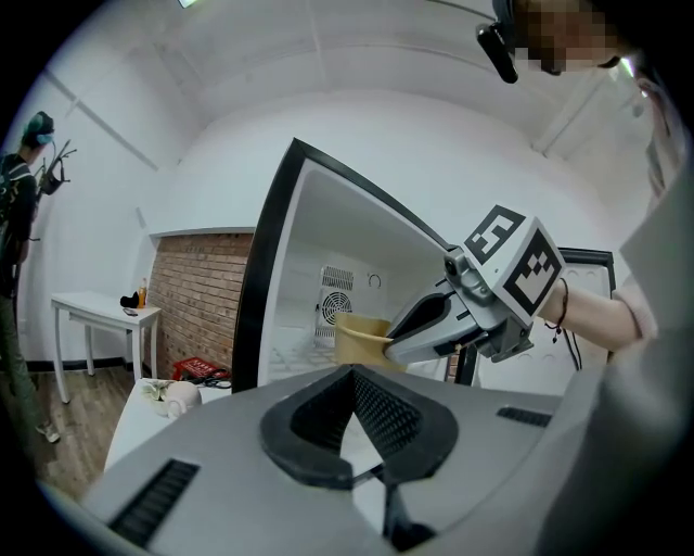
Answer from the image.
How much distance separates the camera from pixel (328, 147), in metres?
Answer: 0.884m
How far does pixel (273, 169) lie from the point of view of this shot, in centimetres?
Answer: 89.3cm
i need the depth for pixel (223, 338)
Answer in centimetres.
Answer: 81.6cm
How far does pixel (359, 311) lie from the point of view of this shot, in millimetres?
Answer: 443mm
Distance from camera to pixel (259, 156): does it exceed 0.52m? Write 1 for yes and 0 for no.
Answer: 1
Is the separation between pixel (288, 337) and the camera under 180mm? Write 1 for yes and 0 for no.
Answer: 0
